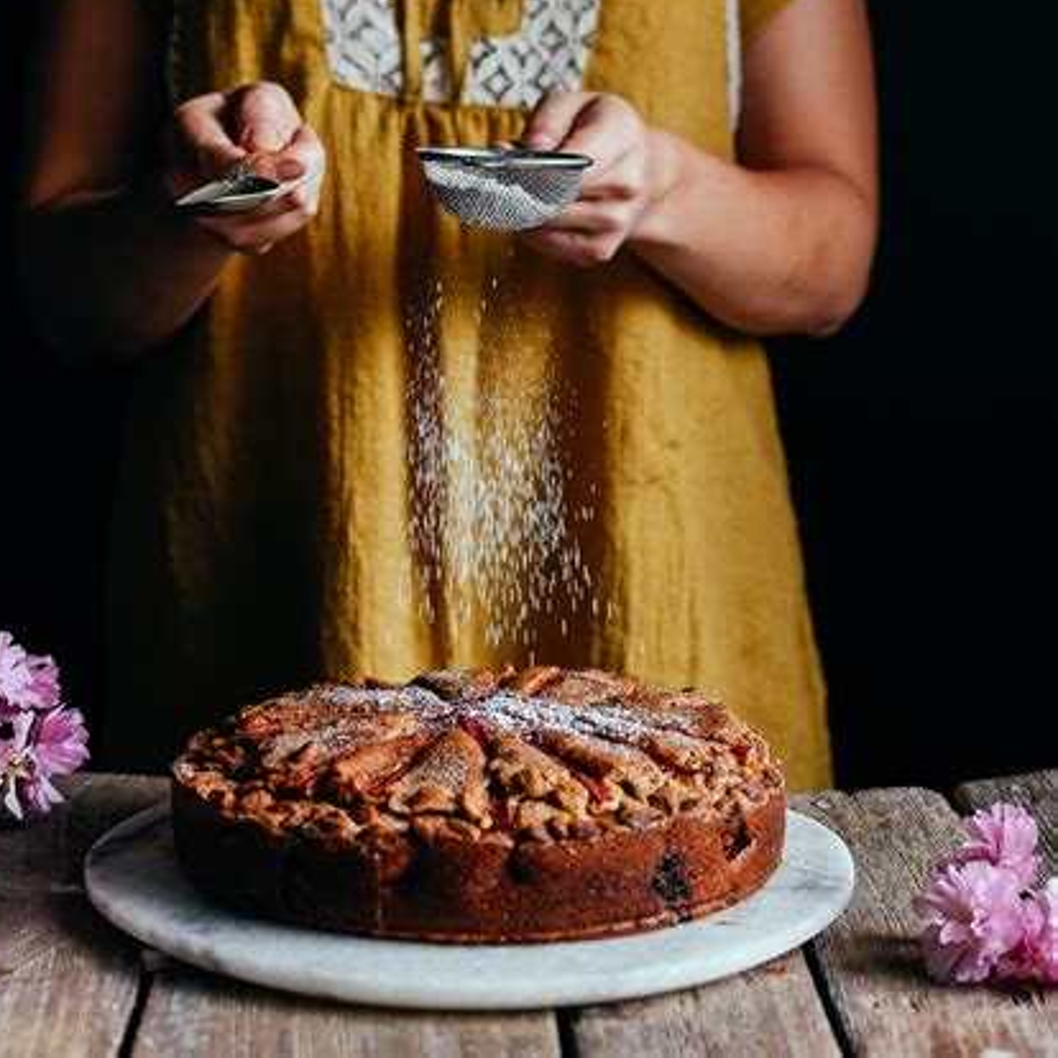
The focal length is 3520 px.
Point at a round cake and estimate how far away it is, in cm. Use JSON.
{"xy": [479, 806], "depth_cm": 139.2}
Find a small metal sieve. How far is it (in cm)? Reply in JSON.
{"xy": [502, 185], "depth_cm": 158.9}
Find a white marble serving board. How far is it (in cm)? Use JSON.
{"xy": [456, 974], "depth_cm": 134.0}
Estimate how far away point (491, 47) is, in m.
1.776
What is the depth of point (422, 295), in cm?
178.0
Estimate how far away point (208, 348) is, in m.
1.816
